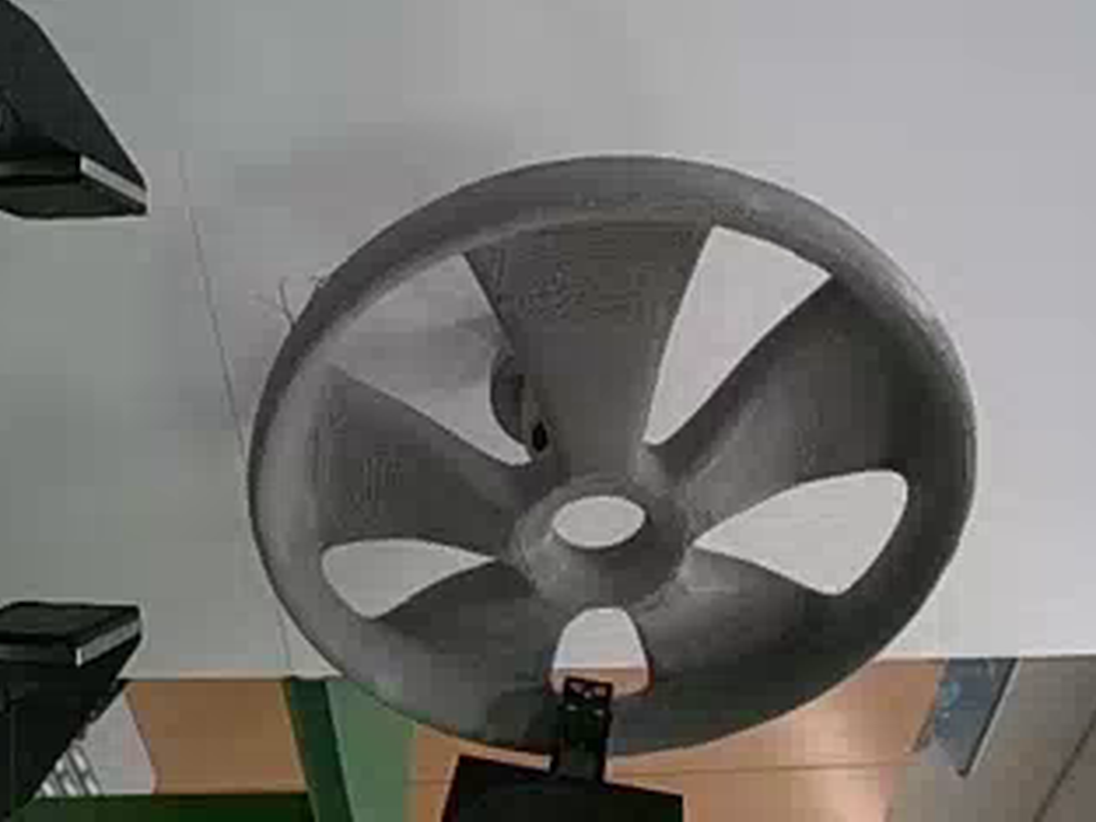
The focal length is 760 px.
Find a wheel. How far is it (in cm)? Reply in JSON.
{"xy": [428, 659], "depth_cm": 37.6}
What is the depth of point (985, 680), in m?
1.498
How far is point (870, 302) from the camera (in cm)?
25.6
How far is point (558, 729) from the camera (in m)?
0.368
